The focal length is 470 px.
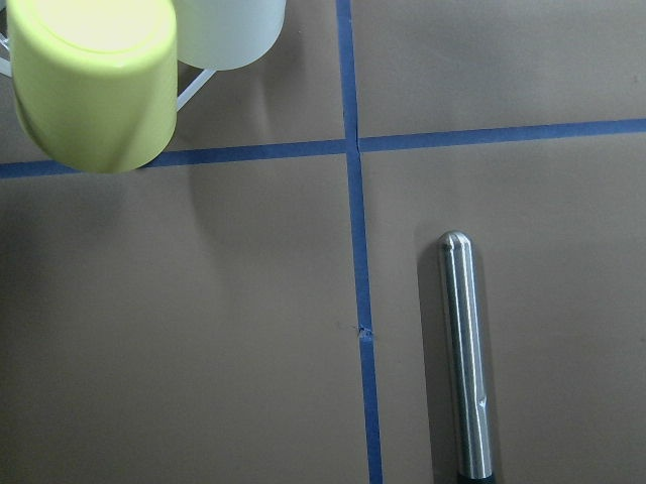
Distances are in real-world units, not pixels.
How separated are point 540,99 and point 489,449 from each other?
0.249 metres

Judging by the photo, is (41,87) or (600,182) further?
(600,182)

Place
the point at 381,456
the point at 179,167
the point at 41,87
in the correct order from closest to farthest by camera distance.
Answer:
the point at 41,87 < the point at 179,167 < the point at 381,456

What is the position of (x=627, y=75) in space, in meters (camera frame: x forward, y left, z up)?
(0.329, -0.214, 0.120)

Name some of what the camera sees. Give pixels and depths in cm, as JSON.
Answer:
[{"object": "steel rod", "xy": [466, 363], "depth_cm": 32.4}]

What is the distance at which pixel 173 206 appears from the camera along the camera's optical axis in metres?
0.323

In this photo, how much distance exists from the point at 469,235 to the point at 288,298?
136 mm

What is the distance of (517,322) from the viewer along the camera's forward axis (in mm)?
340

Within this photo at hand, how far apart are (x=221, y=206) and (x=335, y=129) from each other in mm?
95

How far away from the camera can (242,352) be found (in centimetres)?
33.2

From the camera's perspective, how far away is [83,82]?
171mm

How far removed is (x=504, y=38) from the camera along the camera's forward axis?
0.324 m

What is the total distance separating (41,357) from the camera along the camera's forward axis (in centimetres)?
32.6

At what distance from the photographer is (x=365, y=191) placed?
1.075 feet

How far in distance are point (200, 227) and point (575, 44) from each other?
0.291 meters

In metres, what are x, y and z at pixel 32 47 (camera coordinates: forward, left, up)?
(0.163, 0.101, 0.069)

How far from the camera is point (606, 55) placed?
32.8 cm

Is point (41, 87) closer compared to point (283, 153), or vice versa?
point (41, 87)
